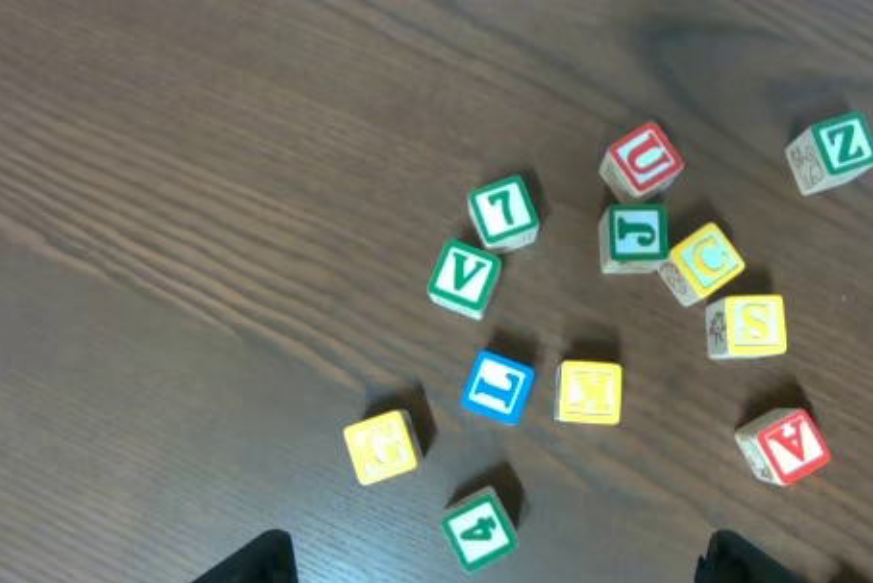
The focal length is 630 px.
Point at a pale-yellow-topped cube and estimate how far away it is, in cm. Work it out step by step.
Pixel: (383, 445)
Edges: (352, 457), (414, 436)
Apparent span = sqrt((414 - 352)^2 + (457 - 436)^2) = 65 px
Real span: about 3.3 cm
Depth = focal length * real span / apparent span = 630 * 3.3 / 65 = 32.0 cm
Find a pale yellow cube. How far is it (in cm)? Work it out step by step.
Pixel: (747, 326)
Edges: (744, 297), (748, 357)
Apparent span = sqrt((748 - 744)^2 + (357 - 297)^2) = 60 px
Real span: about 3.0 cm
Depth = focal length * real span / apparent span = 630 * 3.0 / 60 = 31.5 cm
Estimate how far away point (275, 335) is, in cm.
34.6
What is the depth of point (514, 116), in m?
0.358
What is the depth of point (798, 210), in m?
0.352
